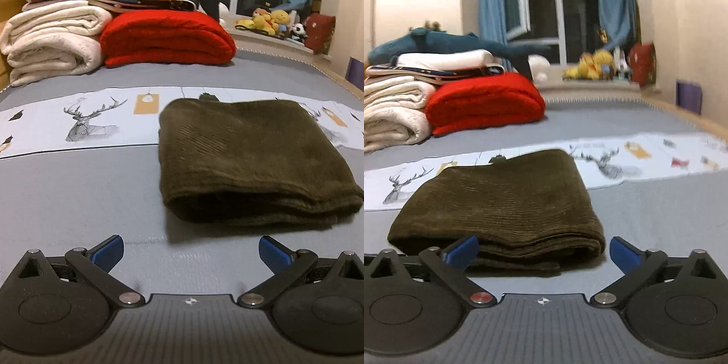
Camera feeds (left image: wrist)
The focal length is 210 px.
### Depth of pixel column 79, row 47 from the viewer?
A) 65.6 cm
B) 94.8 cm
A) 65.6 cm

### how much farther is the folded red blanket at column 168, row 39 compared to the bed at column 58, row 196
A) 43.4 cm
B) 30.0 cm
A) 43.4 cm

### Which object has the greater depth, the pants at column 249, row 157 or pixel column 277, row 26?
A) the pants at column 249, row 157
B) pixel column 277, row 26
B) pixel column 277, row 26

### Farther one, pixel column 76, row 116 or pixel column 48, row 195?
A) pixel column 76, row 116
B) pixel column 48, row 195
A) pixel column 76, row 116

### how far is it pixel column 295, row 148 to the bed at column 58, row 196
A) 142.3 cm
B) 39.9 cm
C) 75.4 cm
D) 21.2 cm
B) 39.9 cm

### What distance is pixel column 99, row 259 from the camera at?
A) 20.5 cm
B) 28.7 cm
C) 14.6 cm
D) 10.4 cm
D) 10.4 cm

